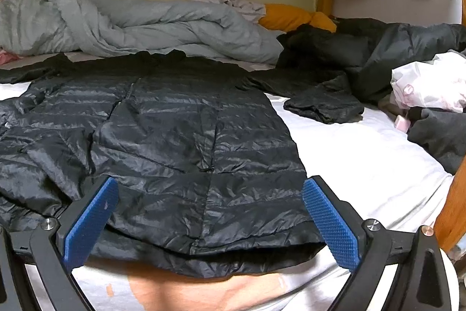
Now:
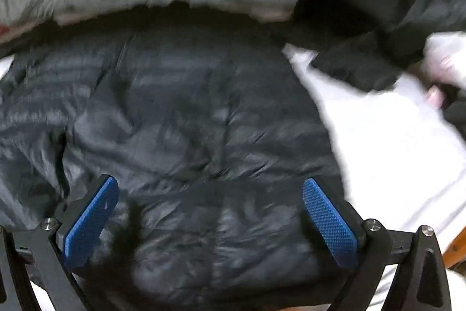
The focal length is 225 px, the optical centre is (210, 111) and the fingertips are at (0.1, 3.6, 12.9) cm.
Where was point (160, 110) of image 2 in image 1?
[166, 126]
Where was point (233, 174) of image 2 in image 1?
[219, 170]
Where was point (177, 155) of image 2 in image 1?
[178, 153]
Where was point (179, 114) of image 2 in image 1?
[180, 129]
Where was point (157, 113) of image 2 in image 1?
[163, 127]
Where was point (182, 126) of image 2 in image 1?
[181, 136]
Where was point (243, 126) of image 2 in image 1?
[227, 140]
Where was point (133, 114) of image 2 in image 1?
[146, 128]
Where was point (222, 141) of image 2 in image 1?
[211, 148]
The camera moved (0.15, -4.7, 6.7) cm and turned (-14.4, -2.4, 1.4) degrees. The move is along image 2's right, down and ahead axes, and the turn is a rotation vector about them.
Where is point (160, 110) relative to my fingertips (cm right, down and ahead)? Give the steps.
Same point in image 1: (166, 126)
Lens distortion: small
Corrected for the turn = (166, 126) rotated by (14.4, 2.4, -1.4) degrees = (175, 70)
Parallax in y = 70 − 110 = -40 px
Pixels from centre = 70 − 111 = -41 px
Depth = (focal length × move down − pixels from centre × move ahead) / parallax = (225 × (-4.7) − (-41) × 6.7) / (-40) = (-1057.5 − (-274.7)) / (-40) = -782.8 / (-40) = 19.6 cm
Right of the camera = (x − centre x) × depth / focal length = (160 − 210) × 19.6 / 225 = -4.4 cm
Down from the camera = (y − centre y) × depth / focal length = (110 − 111) × 19.6 / 225 = -0.1 cm
From the fingertips = (right, down, depth) − fingertips = (-4.4, -0.1, 19.6) − (0.1, 3.6, 12.9) = (-4.5, -3.7, 6.7) cm
Between the fingers? no
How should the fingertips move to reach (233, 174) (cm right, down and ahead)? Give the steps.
Same point in image 1: (219, 170)
Lens distortion: small
Corrected for the turn = (219, 170) rotated by (14.4, 2.4, -1.4) degrees = (229, 112)
Parallax in y = 112 − 174 = -62 px
Pixels from centre = 112 − 111 = 1 px
Depth = (focal length × move down − pixels from centre × move ahead) / parallax = (225 × (-4.7) − 1 × 6.7) / (-62) = (-1057.5 − 6.7) / (-62) = -1064.2 / (-62) = 17.2 cm
Right of the camera ≈ 1.8 cm
Down from the camera ≈ 5.0 cm
From the fingertips = (right, down, depth) − fingertips = (1.8, 5.0, 17.2) − (0.1, 3.6, 12.9) = (1.7, 1.4, 4.3) cm
Between the fingers? no
